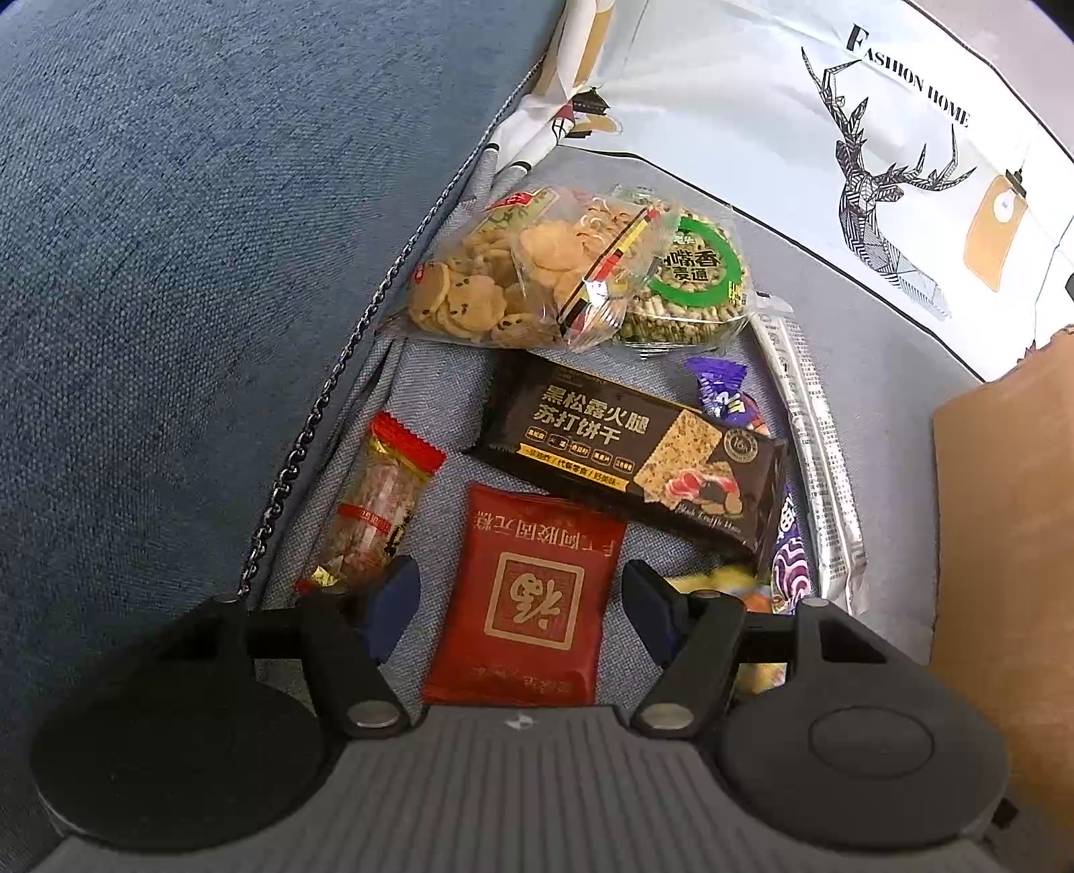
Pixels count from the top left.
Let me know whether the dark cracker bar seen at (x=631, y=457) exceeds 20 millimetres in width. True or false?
True.

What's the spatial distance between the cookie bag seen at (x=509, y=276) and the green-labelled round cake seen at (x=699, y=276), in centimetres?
The distance separating the cookie bag seen at (x=509, y=276) and the green-labelled round cake seen at (x=699, y=276) is roughly 9.3 centimetres.

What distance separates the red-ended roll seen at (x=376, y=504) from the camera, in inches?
The distance between the lens and the red-ended roll seen at (x=376, y=504) is 6.2 inches.

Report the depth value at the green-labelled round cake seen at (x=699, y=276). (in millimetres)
The green-labelled round cake seen at (x=699, y=276) lies at roughly 200 millimetres from the camera.

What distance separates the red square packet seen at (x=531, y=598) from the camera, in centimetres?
Along the camera's viewing axis, the red square packet seen at (x=531, y=598) is 15.8 centimetres out.

